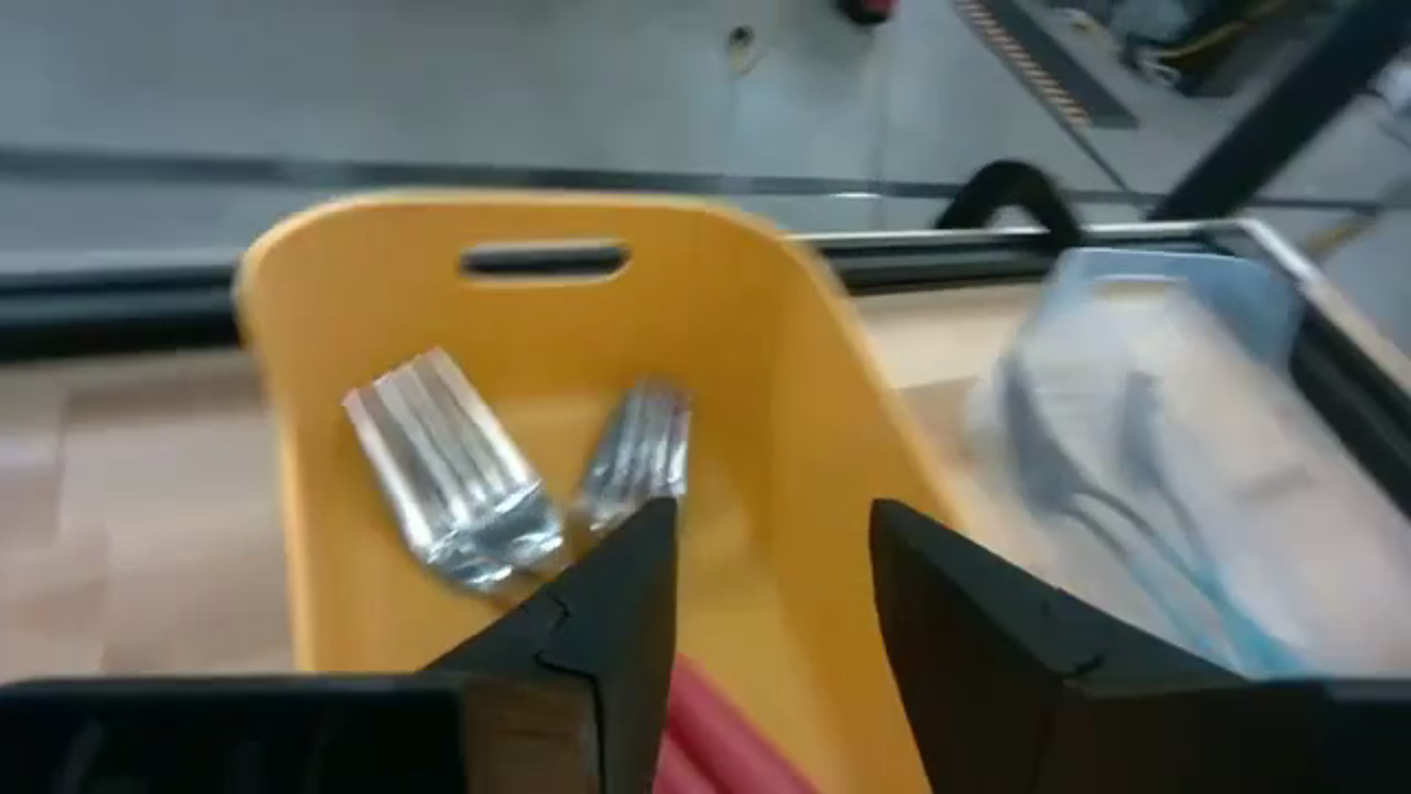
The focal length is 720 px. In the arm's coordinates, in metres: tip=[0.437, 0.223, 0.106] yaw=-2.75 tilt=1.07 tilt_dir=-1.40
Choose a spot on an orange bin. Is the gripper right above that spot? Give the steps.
Orange bin: pixel (717, 312)
Spot straight below the gripper: (601, 718)
Gap right in the image: about 0.012 m
Gap up in the image: about 0.104 m
Image right, in the arm's axes = (cos(yaw), sin(yaw)) = (cos(-2.75), sin(-2.75)) = (-0.924, -0.382)
Image up, in the arm's axes = (-sin(yaw), cos(yaw)) = (0.382, -0.924)
Move = gap right * image right + gap up * image up = 0.012 * (-0.924, -0.382) + 0.104 * (0.382, -0.924) = (0.029, -0.101) m
New position = tip + move = (0.437, 0.223) + (0.029, -0.101) = (0.466, 0.122) m
Length of the move = sqrt(0.029^2 + (-0.101)^2) = 0.105 m
Lined up (within 0.02 m)? 0.105 >= 0.02, so no
